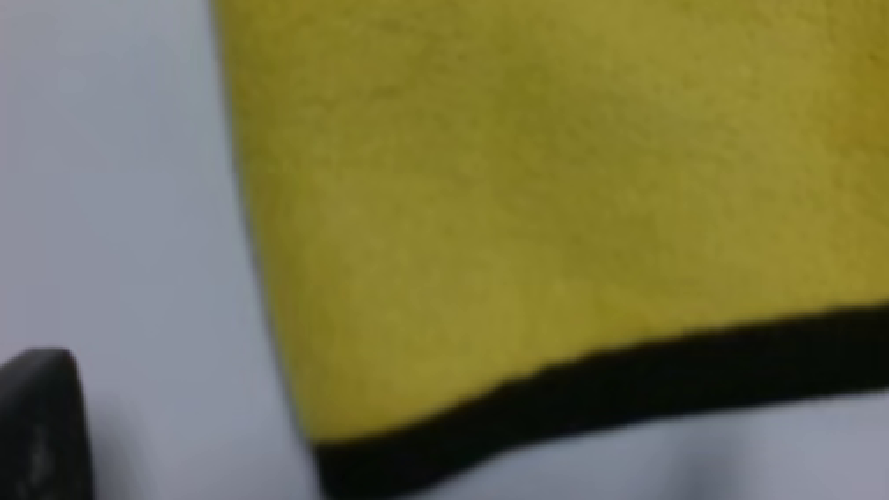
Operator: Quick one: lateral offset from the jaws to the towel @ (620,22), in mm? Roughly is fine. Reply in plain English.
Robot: Measured sideways from the fingers, the position of the towel is 20 mm right.
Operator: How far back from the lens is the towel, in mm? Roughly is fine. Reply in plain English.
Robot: The towel has a depth from the camera of 158 mm.
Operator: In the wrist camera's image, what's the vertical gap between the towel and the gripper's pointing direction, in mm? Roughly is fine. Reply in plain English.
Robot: In the wrist view, the vertical jog that puts the tool tip in line with the towel is 31 mm up.
